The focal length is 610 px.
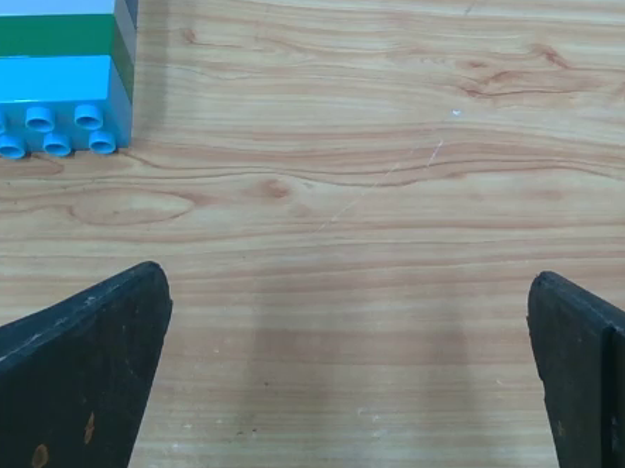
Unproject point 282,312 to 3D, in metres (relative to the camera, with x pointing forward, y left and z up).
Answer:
(0.213, 0.010, -0.027)

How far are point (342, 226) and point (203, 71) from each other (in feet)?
0.30

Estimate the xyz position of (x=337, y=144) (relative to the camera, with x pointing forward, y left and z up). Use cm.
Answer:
(24.1, -1.1, 3.6)

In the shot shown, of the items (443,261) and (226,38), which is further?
(226,38)

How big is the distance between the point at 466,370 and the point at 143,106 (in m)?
0.16

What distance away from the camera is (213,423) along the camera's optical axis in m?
0.20

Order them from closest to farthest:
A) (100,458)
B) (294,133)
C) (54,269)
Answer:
(100,458) < (54,269) < (294,133)

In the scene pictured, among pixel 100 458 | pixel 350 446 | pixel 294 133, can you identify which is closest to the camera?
pixel 100 458

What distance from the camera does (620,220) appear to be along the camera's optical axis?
229 mm

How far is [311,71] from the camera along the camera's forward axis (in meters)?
0.26

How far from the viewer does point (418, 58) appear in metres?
0.26

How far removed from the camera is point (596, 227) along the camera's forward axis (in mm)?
228

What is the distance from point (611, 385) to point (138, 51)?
22.6 centimetres

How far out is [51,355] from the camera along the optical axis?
10.0 cm

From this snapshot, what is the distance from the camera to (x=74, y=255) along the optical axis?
0.723 ft

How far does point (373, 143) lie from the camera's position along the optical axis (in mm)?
241

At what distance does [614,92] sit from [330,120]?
0.419ft

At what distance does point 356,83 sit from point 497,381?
132 mm

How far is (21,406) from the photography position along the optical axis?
0.09m

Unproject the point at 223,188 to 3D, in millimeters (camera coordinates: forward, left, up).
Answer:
(232, 33, 18)

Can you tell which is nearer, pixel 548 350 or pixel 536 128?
pixel 548 350

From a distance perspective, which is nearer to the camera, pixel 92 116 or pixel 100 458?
pixel 100 458

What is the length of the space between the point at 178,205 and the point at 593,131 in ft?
0.56
